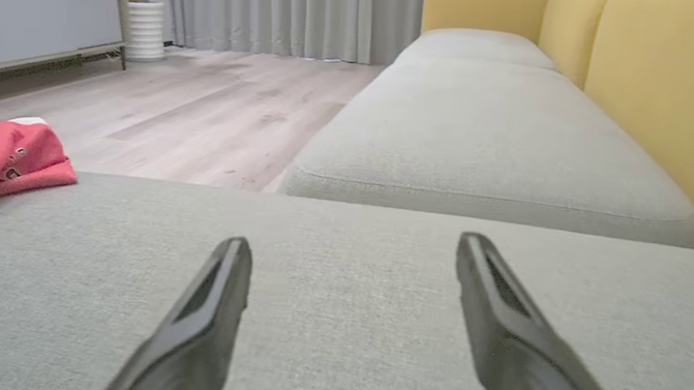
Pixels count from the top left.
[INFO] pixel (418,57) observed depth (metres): 1.59
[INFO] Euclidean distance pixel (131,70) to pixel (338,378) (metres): 3.15
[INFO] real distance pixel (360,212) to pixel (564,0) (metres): 1.97
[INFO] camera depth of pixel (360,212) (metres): 0.47
